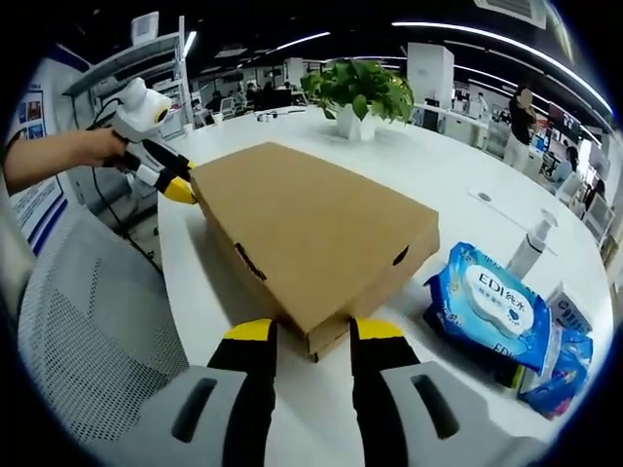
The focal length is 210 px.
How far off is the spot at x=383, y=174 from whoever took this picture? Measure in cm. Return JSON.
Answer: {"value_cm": 42.5}
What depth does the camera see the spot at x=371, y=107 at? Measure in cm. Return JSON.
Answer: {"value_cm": 52.8}
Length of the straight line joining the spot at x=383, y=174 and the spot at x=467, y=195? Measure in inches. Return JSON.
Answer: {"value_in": 8.2}
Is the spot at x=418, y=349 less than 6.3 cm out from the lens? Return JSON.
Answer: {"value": false}
